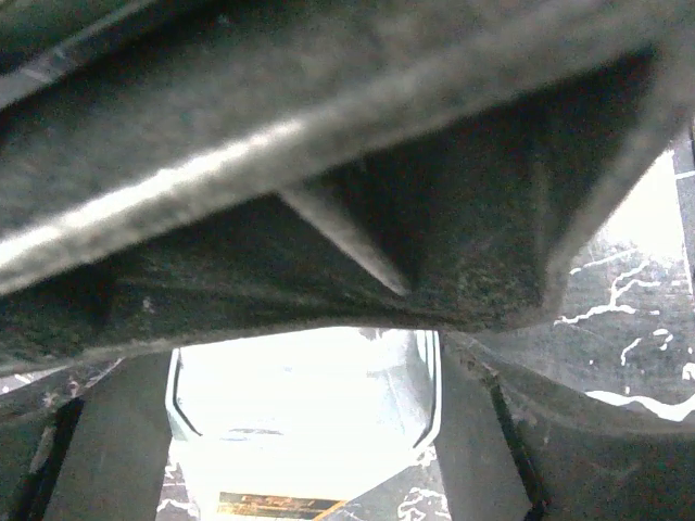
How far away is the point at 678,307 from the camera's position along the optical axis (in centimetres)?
20.9

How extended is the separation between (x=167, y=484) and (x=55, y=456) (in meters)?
0.315

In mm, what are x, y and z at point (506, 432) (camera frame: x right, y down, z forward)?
(27, 30, 82)

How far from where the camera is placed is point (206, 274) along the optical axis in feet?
0.197

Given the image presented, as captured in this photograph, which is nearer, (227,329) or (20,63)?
(20,63)

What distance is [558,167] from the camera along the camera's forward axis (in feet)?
0.159

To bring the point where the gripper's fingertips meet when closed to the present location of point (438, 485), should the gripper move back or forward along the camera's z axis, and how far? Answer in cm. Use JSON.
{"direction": "forward", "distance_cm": 11.1}

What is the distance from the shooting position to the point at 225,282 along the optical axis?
0.062 metres

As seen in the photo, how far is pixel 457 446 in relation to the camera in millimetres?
110

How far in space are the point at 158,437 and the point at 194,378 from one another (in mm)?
17

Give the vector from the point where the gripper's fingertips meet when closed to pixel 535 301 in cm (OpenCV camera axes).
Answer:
(4.5, -1.3, -7.0)

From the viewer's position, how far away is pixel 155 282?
0.059 m

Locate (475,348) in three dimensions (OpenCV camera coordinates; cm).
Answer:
(2.9, 2.0, 10.9)

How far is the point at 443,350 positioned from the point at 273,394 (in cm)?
4.5

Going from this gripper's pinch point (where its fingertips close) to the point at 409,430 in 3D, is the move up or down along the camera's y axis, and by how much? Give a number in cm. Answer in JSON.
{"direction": "down", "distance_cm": 2.4}

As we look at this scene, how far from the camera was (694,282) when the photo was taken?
0.678ft

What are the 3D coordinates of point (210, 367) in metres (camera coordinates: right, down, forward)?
(-0.036, 0.028, 0.120)

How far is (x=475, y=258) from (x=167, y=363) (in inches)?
3.57

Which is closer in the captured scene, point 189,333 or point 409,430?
point 189,333

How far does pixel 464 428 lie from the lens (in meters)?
0.105

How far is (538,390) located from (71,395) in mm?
82

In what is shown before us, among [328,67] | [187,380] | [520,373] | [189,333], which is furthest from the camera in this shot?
[187,380]

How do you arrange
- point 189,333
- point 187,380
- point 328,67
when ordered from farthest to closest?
point 187,380, point 189,333, point 328,67

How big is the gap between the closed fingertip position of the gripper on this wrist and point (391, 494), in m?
0.173

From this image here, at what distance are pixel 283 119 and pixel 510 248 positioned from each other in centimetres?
4.6

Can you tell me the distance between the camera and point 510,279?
7.2cm

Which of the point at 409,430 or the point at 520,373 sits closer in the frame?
the point at 520,373
